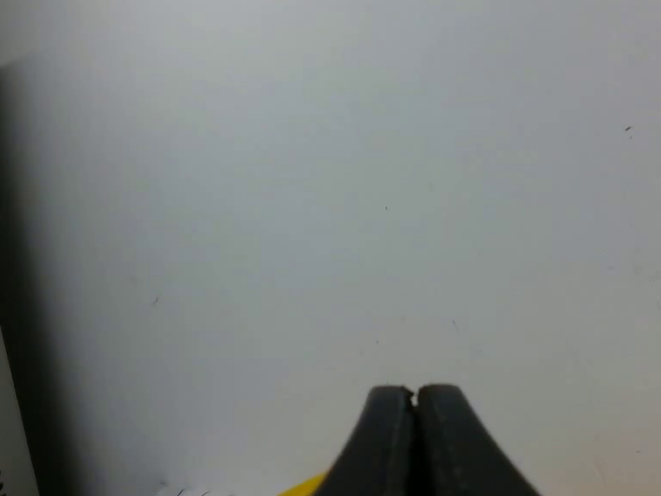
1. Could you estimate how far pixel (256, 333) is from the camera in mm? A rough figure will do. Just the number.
877
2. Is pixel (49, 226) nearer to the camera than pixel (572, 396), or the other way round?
pixel (572, 396)
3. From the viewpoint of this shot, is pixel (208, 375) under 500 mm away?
Nope
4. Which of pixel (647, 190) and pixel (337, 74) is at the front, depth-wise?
pixel (647, 190)
